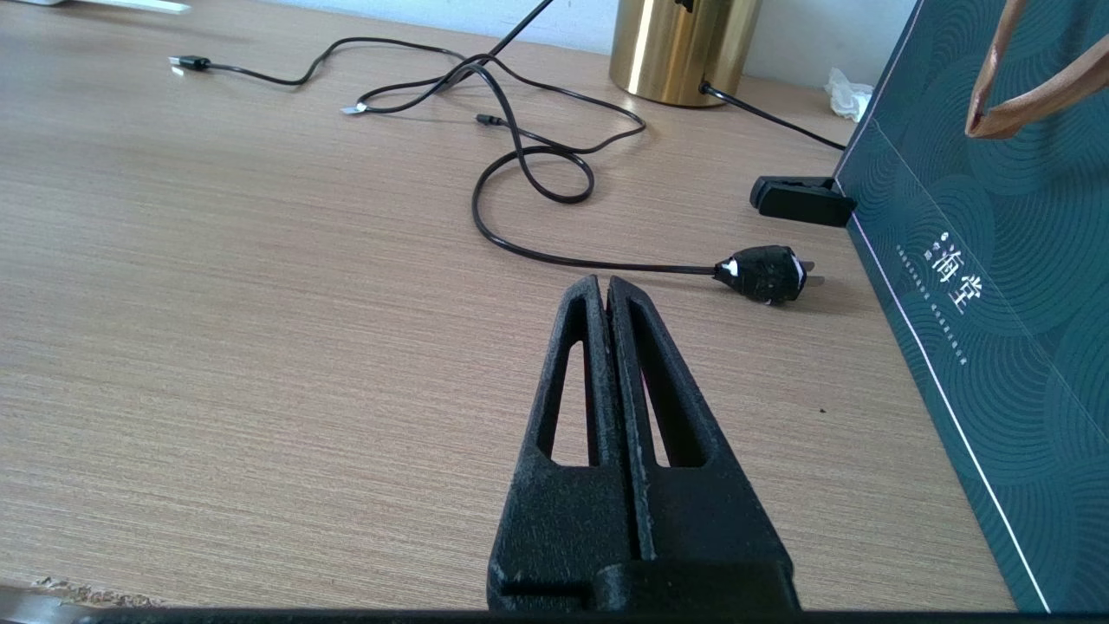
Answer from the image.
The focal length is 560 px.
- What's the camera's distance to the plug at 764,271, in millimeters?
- 308 millimeters
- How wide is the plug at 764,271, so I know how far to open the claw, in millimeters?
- 32 millimeters
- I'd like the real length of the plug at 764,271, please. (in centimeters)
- 5.2 centimeters
